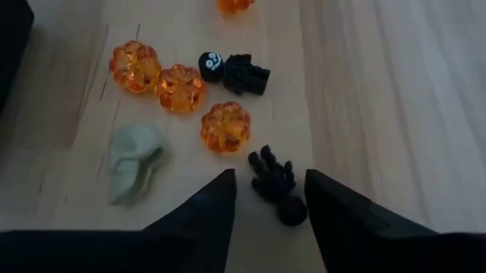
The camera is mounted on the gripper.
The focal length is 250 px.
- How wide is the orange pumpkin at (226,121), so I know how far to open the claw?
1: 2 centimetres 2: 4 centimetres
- 1
